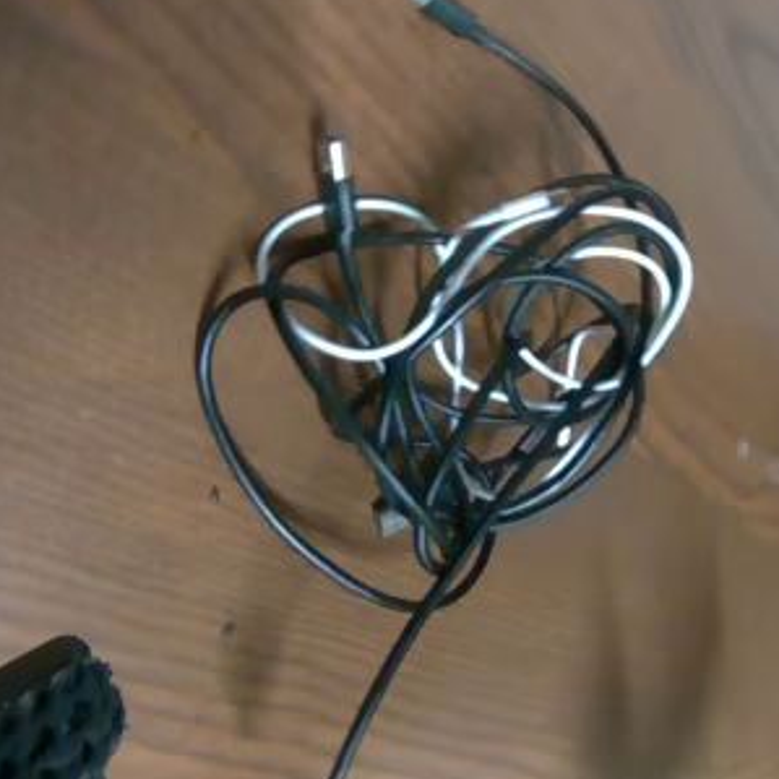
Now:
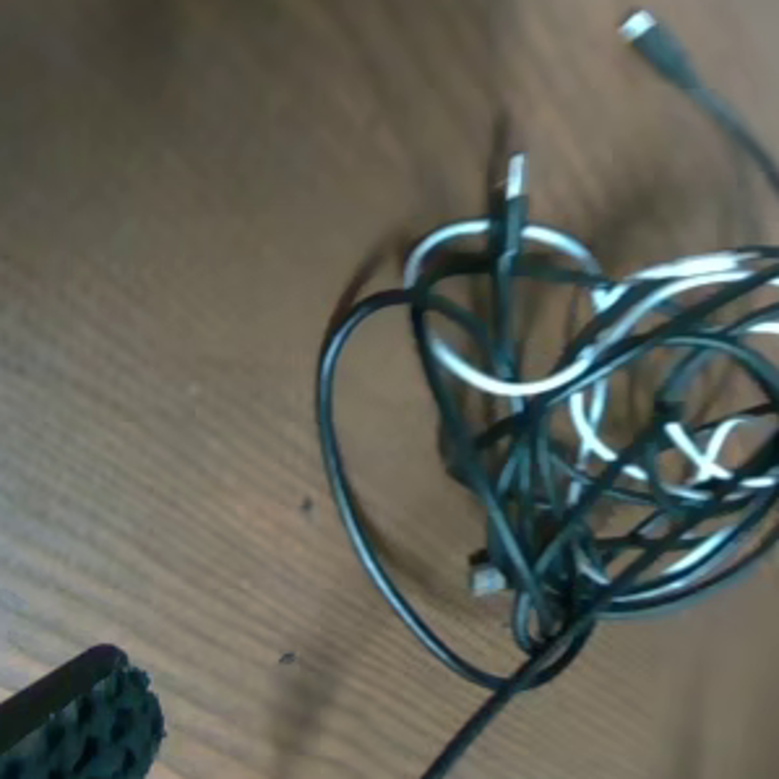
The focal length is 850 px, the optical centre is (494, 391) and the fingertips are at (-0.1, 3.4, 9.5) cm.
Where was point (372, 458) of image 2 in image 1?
[264, 437]
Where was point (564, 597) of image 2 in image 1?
[457, 521]
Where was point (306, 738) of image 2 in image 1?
[261, 693]
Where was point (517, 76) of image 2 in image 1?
[321, 64]
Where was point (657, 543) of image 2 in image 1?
[530, 456]
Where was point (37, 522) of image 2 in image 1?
out of view
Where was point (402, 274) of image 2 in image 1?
[254, 269]
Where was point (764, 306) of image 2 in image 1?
[581, 234]
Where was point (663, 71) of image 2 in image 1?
[455, 31]
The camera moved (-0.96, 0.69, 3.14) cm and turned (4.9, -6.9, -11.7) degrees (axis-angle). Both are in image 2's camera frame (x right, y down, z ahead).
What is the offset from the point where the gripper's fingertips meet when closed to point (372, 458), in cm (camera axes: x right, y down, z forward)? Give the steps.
In image 1: (264, 437)
Lens distortion: small, but the parallax is too slight for a reliable depth
Estimated depth ≈ 25.6 cm
Right of the camera = (x - centre x) · depth / focal length = (372 - 494) · 25.6 / 850 = -3.7 cm
Down from the camera = (y - centre y) · depth / focal length = (458 - 391) · 25.6 / 850 = 2.0 cm
From the fingertips = (right, down, depth) - fingertips = (-3.7, 2.0, 25.6) - (-0.1, 3.4, 9.5) = (-3.6, -1.4, 16.1) cm
If I closed now, would that point be between the fingertips? no
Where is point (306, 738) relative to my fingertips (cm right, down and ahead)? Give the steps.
In image 1: (261, 693)
Lens distortion: small, but the parallax is too slight for a reliable depth
Estimated depth ≈ 26.1 cm
Right of the camera = (x - centre x) · depth / focal length = (306 - 494) · 26.1 / 850 = -5.8 cm
Down from the camera = (y - centre y) · depth / focal length = (738 - 391) · 26.1 / 850 = 10.7 cm
From the fingertips = (right, down, depth) - fingertips = (-5.8, 10.7, 26.1) - (-0.1, 3.4, 9.5) = (-5.7, 7.3, 16.6) cm
If I closed now, would that point be between the fingertips? no
